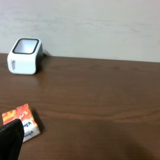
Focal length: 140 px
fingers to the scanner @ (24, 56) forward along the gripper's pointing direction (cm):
36
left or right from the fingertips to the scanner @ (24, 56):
left
